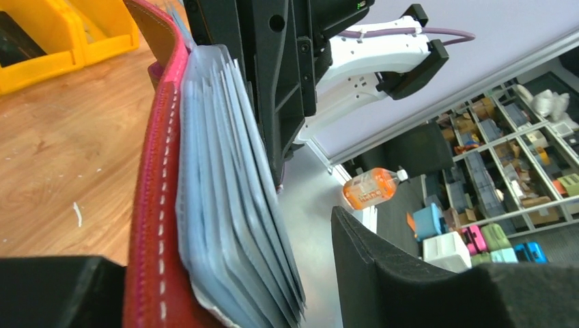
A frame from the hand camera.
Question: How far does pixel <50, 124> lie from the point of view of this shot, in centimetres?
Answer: about 40.1 centimetres

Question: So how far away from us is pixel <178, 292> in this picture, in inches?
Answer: about 1.9 inches

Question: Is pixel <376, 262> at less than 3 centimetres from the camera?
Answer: no

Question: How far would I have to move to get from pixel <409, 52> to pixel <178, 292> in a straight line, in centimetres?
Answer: about 41.6 centimetres

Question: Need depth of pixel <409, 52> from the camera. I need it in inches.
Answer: about 15.3 inches

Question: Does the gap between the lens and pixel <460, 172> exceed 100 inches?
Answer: yes

